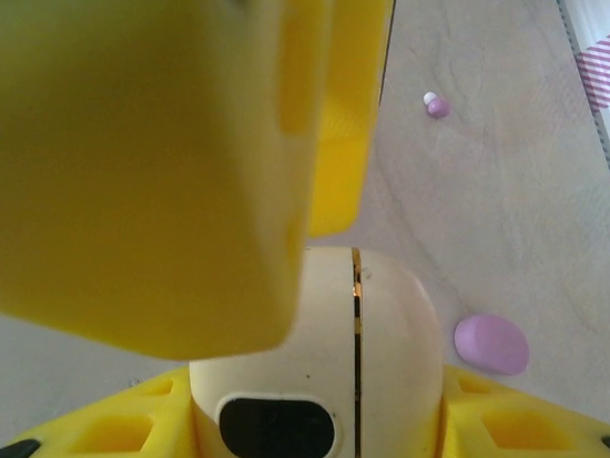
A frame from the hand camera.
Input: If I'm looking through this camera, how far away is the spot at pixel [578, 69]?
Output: approx. 57.8 centimeters
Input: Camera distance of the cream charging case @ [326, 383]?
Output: approx. 6.8 centimeters
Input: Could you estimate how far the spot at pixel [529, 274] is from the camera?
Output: approx. 39.9 centimeters
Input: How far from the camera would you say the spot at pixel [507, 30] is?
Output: approx. 49.8 centimeters
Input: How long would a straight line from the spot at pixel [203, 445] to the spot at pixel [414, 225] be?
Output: approx. 29.8 centimeters
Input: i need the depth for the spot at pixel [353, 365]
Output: approx. 6.8 centimeters
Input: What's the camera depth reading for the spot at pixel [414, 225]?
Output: approx. 35.1 centimeters
